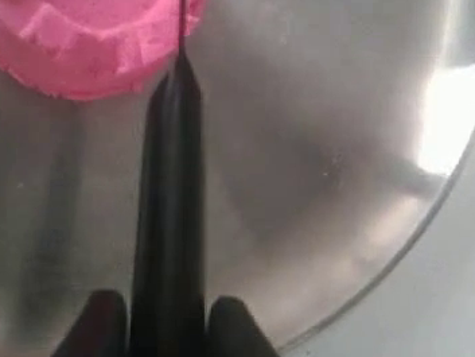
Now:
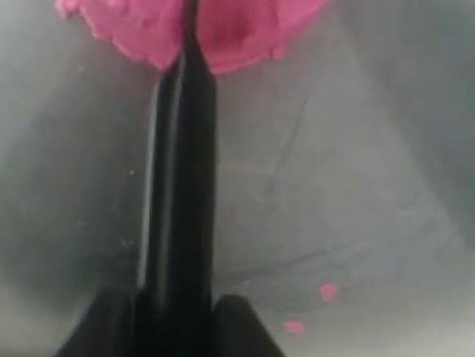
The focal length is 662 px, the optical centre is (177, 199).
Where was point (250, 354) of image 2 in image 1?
on the gripper
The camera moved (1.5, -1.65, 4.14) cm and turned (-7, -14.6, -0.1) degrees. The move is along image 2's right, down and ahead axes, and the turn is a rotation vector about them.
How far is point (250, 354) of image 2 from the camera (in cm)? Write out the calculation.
Same point in image 1: it moves with the camera, so can't triangulate
Depth ≈ 9.6 cm
